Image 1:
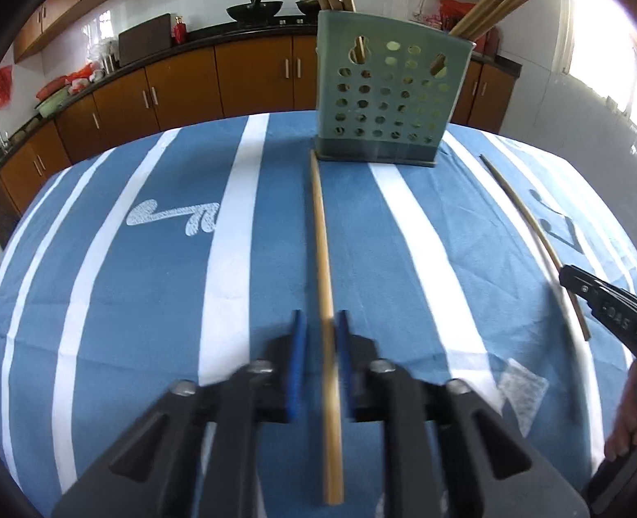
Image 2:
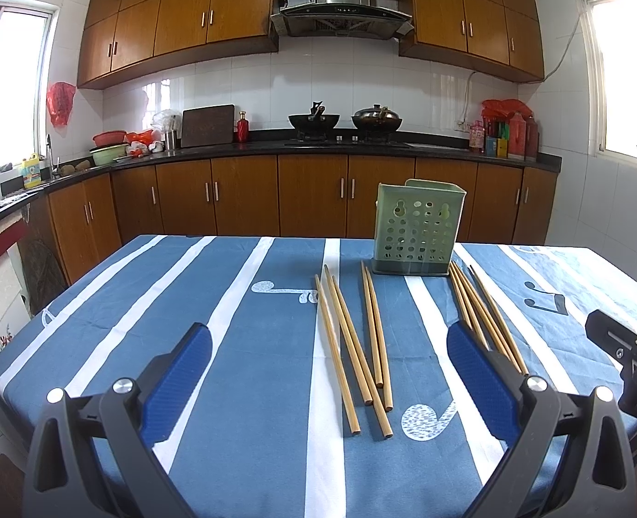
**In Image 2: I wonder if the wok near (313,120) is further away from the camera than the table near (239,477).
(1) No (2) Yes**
(2)

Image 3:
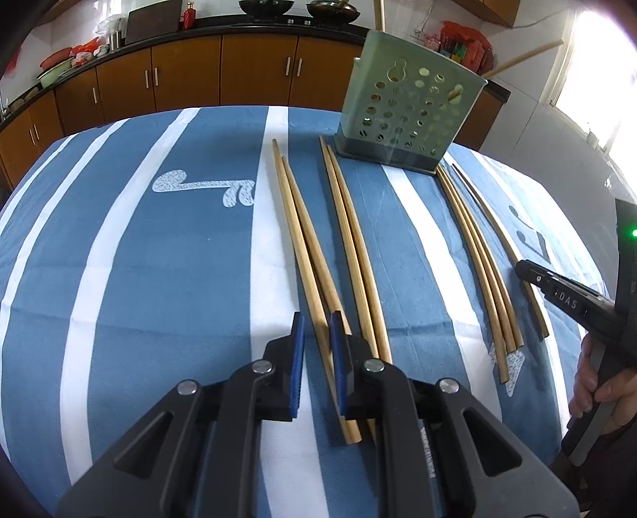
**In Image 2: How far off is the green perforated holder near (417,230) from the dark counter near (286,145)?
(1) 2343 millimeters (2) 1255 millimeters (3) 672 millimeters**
(2)

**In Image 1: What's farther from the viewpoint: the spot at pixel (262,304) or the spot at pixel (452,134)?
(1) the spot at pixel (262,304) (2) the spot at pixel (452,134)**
(2)

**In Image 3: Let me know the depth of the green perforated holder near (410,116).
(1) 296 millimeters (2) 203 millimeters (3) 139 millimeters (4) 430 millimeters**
(2)

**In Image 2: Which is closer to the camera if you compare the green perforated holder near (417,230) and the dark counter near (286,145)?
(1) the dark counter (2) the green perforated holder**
(2)

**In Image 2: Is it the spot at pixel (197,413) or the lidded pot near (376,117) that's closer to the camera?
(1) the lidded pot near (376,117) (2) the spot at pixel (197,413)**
(2)

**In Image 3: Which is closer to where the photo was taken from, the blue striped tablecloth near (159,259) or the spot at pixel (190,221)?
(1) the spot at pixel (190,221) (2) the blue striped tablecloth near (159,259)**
(2)

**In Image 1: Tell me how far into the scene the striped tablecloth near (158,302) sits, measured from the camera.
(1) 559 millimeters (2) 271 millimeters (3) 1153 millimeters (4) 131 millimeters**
(4)

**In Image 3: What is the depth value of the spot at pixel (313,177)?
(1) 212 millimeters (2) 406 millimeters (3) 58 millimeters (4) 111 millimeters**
(1)

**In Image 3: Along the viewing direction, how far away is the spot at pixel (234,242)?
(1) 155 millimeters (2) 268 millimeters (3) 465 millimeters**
(1)

